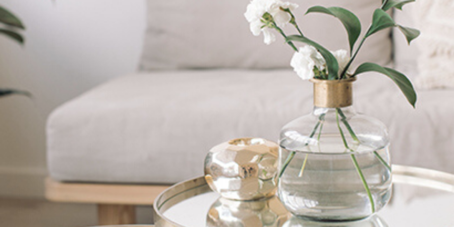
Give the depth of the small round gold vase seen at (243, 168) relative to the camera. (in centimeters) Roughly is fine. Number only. 135
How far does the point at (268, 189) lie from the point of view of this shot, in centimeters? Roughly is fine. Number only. 138
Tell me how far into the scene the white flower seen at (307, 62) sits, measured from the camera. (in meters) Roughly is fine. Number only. 1.21
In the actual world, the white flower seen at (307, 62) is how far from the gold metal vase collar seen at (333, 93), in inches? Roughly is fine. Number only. 2
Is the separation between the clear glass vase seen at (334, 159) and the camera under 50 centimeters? no
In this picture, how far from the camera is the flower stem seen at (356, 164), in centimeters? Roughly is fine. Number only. 123
